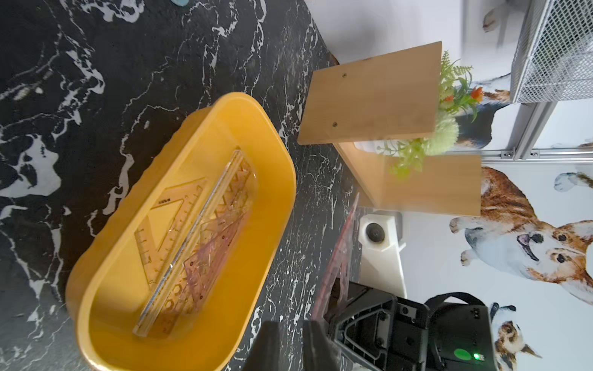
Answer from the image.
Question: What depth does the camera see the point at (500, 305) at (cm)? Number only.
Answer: 71.3

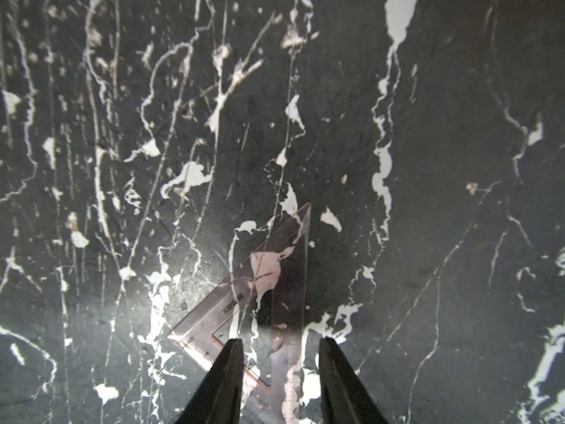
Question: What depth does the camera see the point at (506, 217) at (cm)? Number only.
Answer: 10.7

